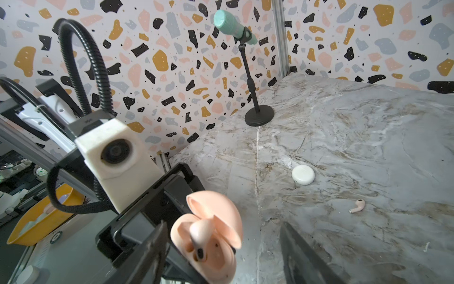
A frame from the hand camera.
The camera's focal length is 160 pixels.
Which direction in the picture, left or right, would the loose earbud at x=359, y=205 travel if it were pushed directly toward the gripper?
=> left
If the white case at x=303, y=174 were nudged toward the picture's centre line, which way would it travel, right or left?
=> left
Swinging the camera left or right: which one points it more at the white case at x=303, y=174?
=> right
